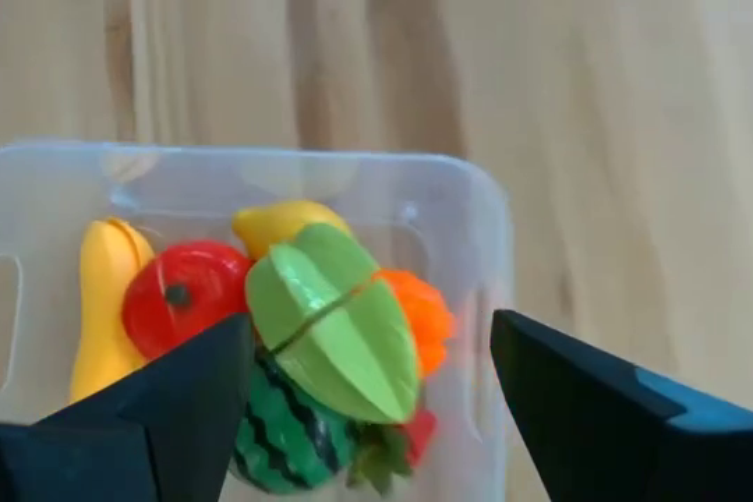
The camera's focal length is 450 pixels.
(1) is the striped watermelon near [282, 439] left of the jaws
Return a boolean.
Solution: True
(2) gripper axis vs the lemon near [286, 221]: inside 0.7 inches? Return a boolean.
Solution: False
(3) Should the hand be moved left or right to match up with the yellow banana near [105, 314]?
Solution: left
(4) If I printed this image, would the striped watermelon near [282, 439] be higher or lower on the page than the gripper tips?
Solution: Lower
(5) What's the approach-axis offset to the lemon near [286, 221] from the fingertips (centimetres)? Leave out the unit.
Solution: 8
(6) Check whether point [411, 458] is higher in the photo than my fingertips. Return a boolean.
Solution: False
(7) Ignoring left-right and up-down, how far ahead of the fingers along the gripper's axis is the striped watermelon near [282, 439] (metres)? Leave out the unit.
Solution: 0.04
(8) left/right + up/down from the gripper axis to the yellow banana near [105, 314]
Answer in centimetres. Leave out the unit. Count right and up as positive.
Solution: [-11, -4]
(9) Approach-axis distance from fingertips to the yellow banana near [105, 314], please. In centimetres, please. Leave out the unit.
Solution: 8
